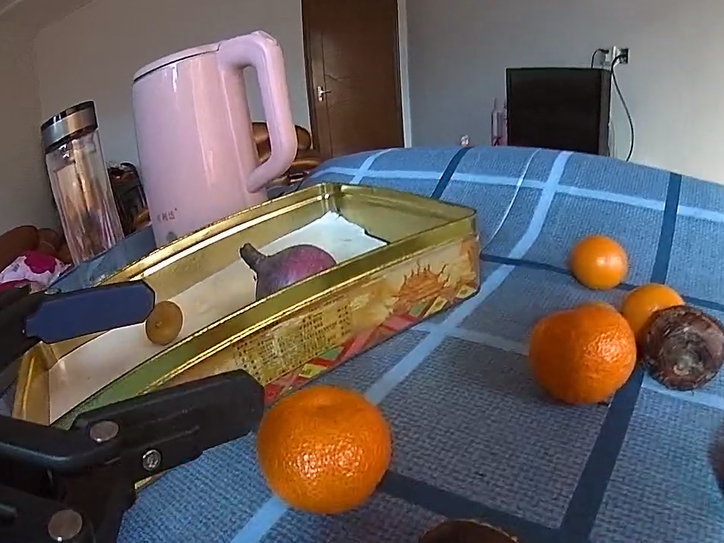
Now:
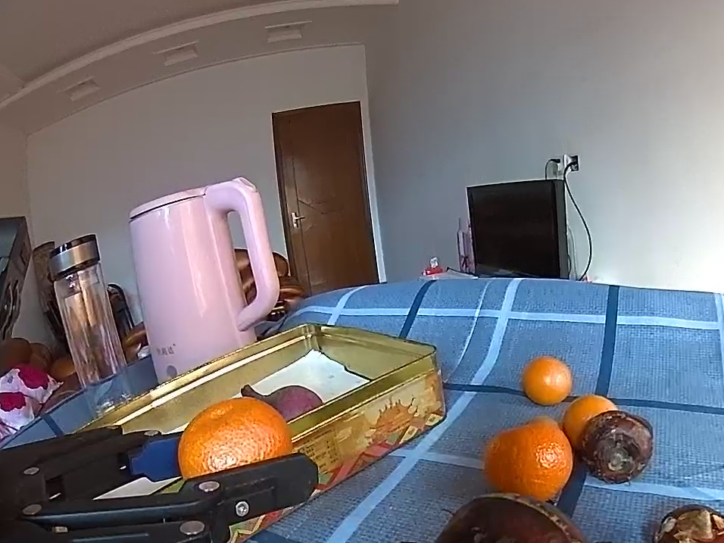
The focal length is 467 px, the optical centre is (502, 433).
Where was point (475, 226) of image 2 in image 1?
[512, 108]
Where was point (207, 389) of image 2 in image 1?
[205, 255]
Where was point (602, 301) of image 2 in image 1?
[662, 187]
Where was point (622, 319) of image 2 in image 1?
[683, 209]
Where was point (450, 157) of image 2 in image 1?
[490, 40]
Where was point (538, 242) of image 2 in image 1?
[578, 132]
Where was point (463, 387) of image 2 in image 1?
[500, 259]
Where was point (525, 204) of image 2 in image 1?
[567, 90]
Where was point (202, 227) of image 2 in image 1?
[214, 84]
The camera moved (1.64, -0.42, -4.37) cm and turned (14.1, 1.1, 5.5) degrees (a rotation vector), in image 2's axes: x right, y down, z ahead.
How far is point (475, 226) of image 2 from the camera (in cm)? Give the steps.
In image 1: (512, 108)
Lens distortion: too large to triangulate
Depth by eye ≈ 223.8 cm
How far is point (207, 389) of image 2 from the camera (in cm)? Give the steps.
In image 1: (205, 255)
Lens distortion: too large to triangulate
Depth by eye ≈ 35.9 cm
